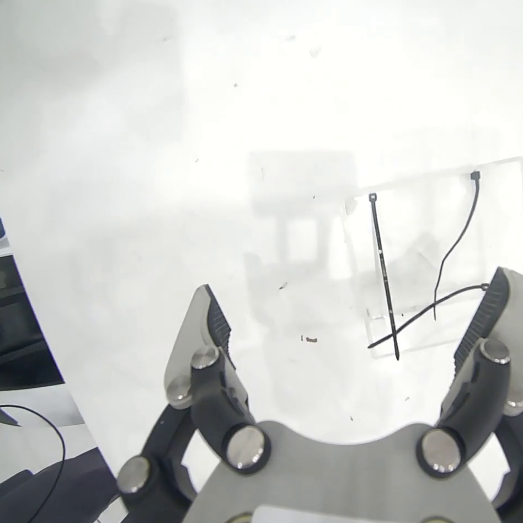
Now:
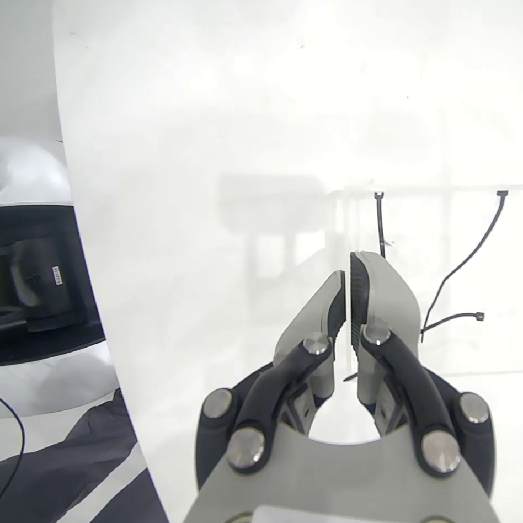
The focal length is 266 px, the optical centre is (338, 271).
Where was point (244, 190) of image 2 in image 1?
[169, 299]
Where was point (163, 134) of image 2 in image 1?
[92, 254]
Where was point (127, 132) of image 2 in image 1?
[65, 254]
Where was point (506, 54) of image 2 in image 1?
[429, 128]
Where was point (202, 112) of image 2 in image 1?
[120, 232]
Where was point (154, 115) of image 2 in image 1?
[82, 238]
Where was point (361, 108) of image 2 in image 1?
[266, 213]
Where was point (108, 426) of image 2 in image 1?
hidden
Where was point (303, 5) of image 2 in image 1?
[194, 114]
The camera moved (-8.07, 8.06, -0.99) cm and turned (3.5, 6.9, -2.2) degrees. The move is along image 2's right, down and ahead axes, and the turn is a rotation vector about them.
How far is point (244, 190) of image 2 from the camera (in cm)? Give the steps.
Same point in image 1: (169, 299)
Lens distortion: too large to triangulate
Estimated depth ≈ 17.7 cm
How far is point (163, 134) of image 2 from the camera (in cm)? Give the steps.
Same point in image 1: (92, 254)
Lens distortion: too large to triangulate
Estimated depth ≈ 16.4 cm
